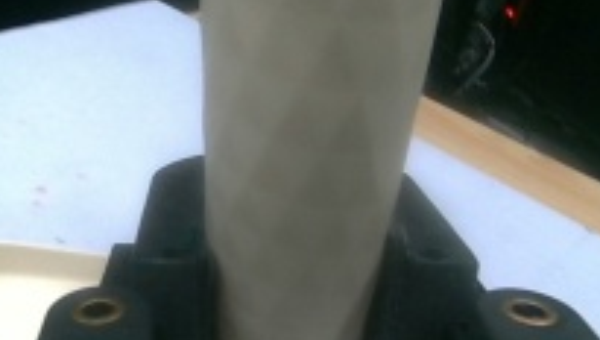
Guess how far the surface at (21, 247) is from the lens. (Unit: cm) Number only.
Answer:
26.0
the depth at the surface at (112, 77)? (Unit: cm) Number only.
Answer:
43.5
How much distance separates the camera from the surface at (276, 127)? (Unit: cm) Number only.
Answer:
6.7
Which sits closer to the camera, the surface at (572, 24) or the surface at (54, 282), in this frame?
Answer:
surface at (54, 282)
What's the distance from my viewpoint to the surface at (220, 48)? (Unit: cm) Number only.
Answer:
6.6
